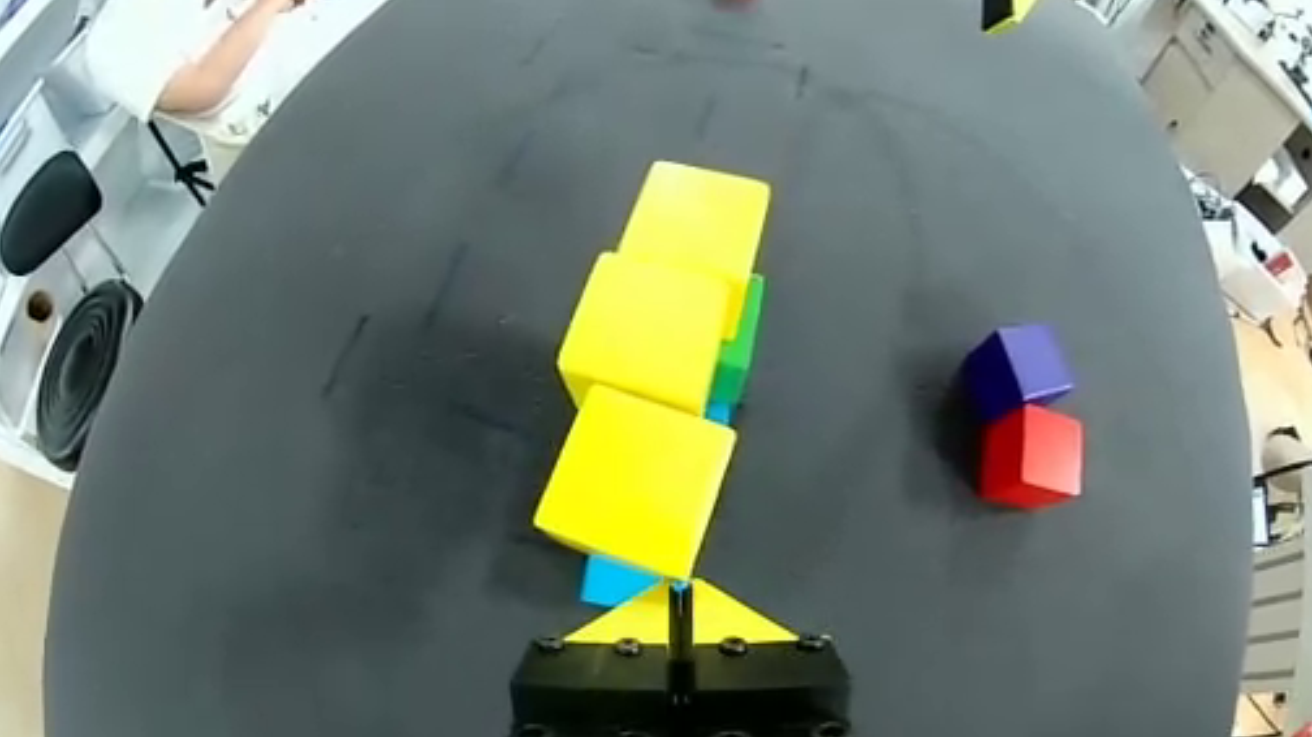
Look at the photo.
In a nearest-first ordering of the yellow cube at pixel [633, 490] and the green cube at pixel [738, 352] by distance from the camera, would placing the green cube at pixel [738, 352] second be wrong or correct? Answer: Correct
Suppose the yellow cube at pixel [633, 490] stays put and the red cube at pixel [1032, 446] is blown away from it. Would the red cube at pixel [1032, 446] drift to the right in the photo? Answer: Yes
In a horizontally mirrored copy of this shot, the green cube at pixel [738, 352] sits on which side of the purple cube at pixel [1013, 368], left or right? Answer: Right
Cropping away the upper part of the picture bit by bit, which of the blue cube at pixel [615, 582] or the purple cube at pixel [1013, 368] is the last to remain? Answer: The blue cube
If a laser pointer held at the green cube at pixel [738, 352] put its dot on the purple cube at pixel [1013, 368], in which direction across the image was it shining, right or left? Answer: Right
If this photo were placed immediately to the right of another photo, would the red cube at pixel [1032, 446] be closer to the join than to this photo's outer edge? Answer: No
